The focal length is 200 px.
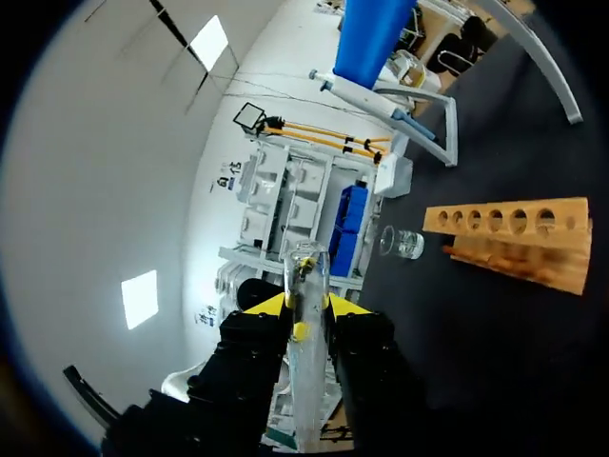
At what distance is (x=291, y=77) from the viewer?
232.1 centimetres

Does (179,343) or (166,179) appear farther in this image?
(179,343)

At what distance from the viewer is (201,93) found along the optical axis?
183.0 cm

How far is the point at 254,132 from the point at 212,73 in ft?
4.677

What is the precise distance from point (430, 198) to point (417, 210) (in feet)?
0.193

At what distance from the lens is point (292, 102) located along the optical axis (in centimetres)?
231.8

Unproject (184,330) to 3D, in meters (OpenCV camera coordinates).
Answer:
(-2.035, 1.774, 2.466)

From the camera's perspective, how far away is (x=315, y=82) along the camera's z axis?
7.604 feet

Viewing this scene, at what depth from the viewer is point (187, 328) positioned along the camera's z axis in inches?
96.94

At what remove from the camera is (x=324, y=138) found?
219.5 cm

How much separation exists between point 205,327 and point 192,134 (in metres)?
2.729

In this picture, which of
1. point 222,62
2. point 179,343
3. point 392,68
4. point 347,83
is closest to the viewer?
point 347,83

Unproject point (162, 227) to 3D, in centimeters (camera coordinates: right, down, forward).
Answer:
(-171.7, 5.3, 190.4)

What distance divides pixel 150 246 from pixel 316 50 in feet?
11.688

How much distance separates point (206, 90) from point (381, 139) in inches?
87.13

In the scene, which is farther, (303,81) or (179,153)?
(303,81)

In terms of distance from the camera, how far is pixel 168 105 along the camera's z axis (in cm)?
141.1

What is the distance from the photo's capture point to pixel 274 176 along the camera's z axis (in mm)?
1906

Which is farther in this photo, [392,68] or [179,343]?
[179,343]

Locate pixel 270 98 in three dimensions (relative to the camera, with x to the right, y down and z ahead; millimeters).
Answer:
(-512, -1683, 2322)

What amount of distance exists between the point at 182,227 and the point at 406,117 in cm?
278.8

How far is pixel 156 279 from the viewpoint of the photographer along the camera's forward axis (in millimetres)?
1821

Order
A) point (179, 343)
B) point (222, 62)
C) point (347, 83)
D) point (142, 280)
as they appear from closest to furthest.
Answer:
point (347, 83), point (142, 280), point (222, 62), point (179, 343)
